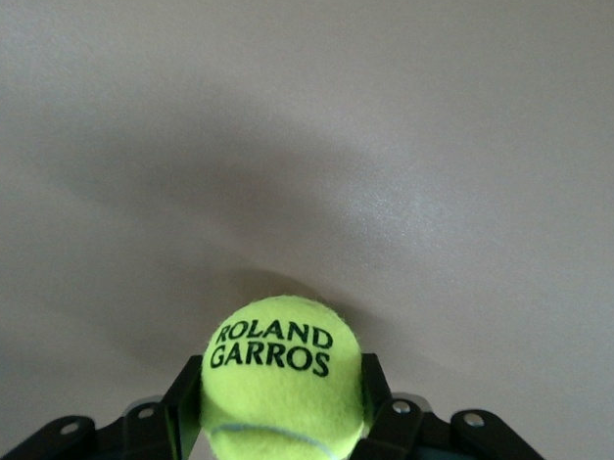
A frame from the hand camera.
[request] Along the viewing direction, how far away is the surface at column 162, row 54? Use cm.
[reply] 14.9
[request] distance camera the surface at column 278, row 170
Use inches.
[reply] 6.1
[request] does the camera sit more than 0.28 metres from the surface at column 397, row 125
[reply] nope
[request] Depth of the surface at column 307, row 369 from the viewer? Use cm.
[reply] 12.2
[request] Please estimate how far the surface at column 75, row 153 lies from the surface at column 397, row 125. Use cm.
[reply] 13.0
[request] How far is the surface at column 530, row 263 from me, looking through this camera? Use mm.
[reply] 161
